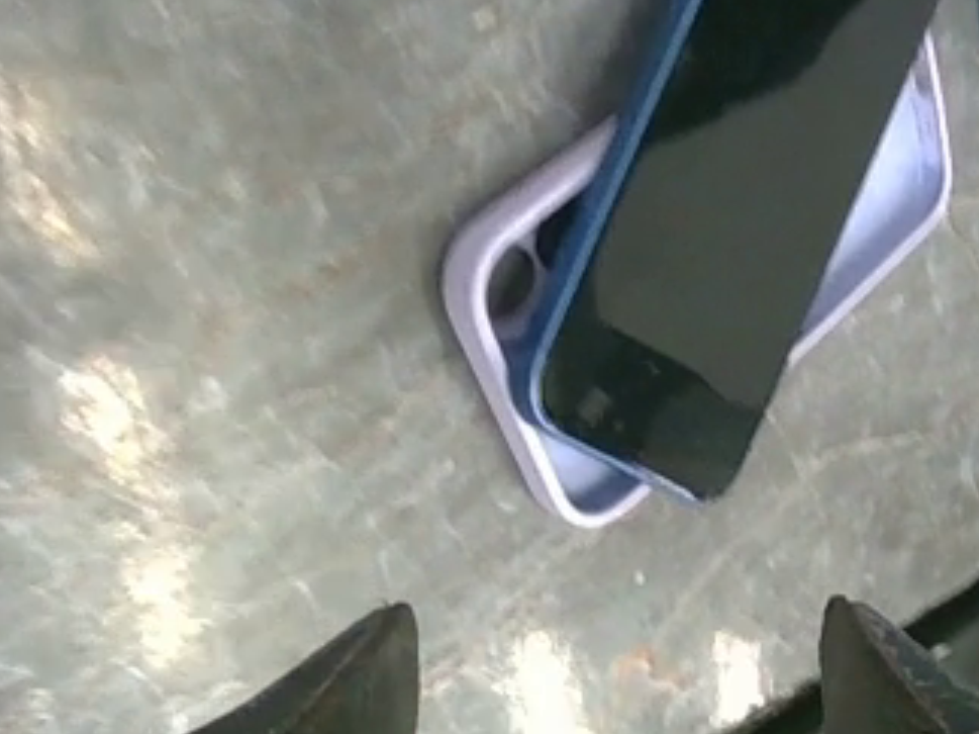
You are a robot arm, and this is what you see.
i need the depth for the phone @ (x=704, y=232)
Options: 252 millimeters | 408 millimeters
=> 252 millimeters
Looking down from my wrist, is the phone @ (x=704, y=232) off to my left?
Options: No | Yes
=> No
